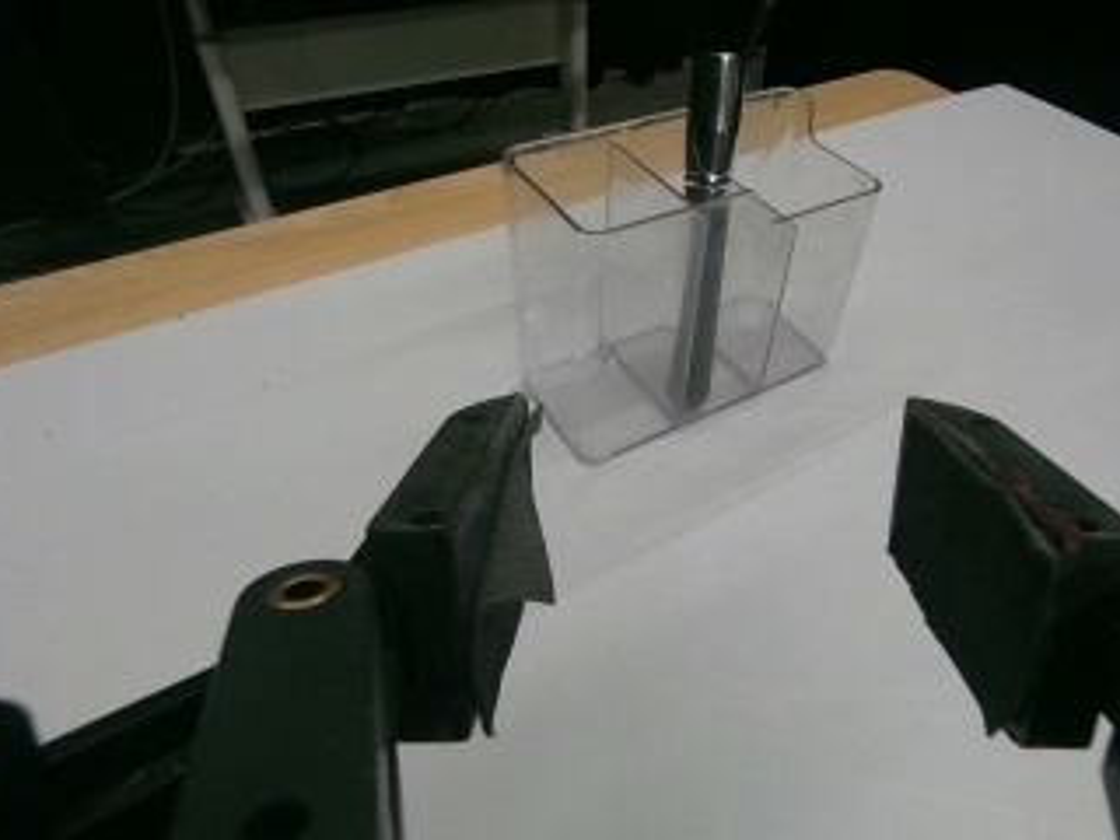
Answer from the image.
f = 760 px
**Edge to edge, how wide is the organizer? No need to be exact. Reply in plain English.**
The width across the organizer works out to 13 cm.

**How far is the organizer from me, looking through this camera? No need to be exact. Reply in plain English.**
From where the picture was taken, the organizer is about 27 cm away.

